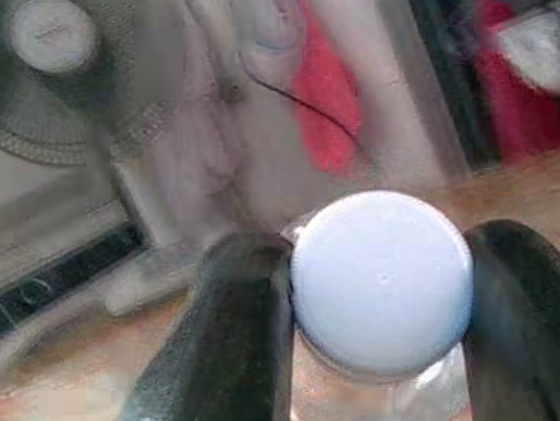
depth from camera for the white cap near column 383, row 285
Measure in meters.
roughly 0.086 meters

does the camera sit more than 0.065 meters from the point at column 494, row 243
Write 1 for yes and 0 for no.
1

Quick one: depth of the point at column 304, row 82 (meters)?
roughly 1.036 meters

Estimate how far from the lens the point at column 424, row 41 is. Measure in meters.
roughly 1.001 meters

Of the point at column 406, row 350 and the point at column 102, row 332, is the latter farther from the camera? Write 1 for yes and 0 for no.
1

